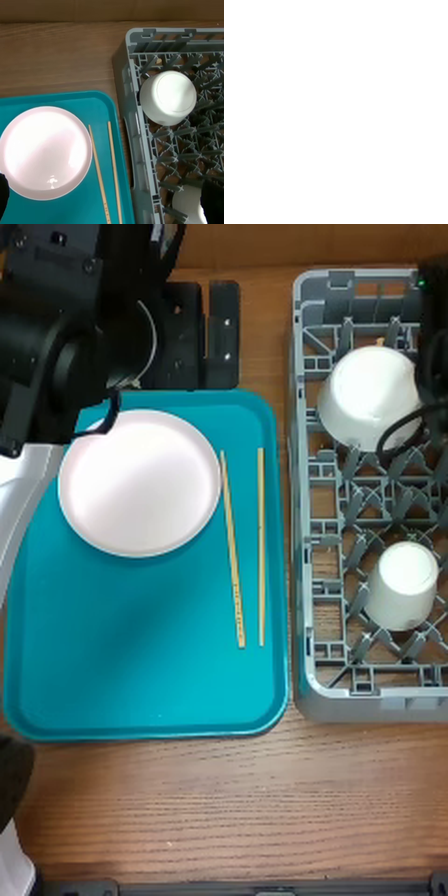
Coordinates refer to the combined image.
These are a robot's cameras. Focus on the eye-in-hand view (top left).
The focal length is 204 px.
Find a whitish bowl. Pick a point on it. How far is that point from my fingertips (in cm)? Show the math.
Where the fingertips would meet: at (103, 185), depth ≈ 9.5 cm
Whitish bowl: at (46, 153), depth ≈ 42.6 cm
Forward = object depth − fingertip depth = 42.6 − 9.5 = 33.1 cm
Right of the fingertips ≈ -12.4 cm
Down from the fingertips ≈ 5.1 cm
Straight-line distance = √(forward² + right² + down²) = √(33.1² + (-12.4)² + 5.1²) = 35.7 cm
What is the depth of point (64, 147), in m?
0.43
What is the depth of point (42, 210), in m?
0.41
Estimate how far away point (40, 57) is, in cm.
47.7
